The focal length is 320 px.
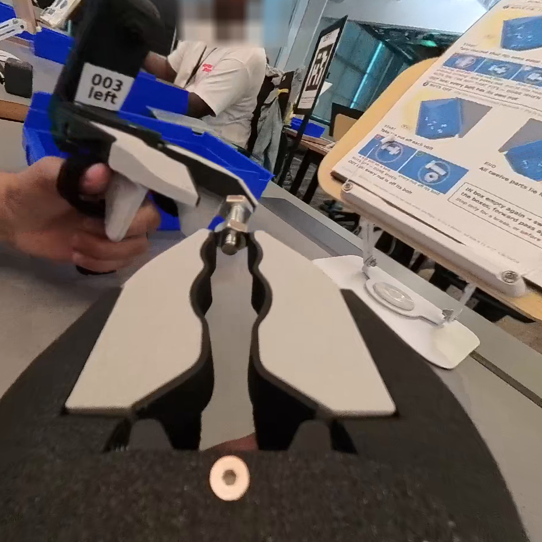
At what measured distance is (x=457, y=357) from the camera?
430 millimetres

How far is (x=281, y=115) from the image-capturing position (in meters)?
1.445

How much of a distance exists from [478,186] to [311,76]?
1131mm

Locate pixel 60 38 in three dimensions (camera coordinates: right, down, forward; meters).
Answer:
(-0.877, -0.966, 1.184)

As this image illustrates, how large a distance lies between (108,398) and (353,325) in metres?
0.060

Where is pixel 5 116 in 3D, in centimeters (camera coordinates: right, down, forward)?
(-51.9, -30.1, 54.8)

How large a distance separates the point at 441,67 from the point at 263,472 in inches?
21.23

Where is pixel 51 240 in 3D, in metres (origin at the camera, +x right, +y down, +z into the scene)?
(-0.178, -0.024, 0.235)

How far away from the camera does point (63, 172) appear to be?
0.177m

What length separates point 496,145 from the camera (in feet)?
1.237

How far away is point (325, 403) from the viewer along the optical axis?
0.067m

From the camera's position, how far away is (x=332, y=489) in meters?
0.051

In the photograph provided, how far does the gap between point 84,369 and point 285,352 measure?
0.045 meters

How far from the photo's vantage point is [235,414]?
0.763 ft

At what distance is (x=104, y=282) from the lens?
0.943 ft

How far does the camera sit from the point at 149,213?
0.773 ft

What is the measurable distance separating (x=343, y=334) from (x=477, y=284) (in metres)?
0.326
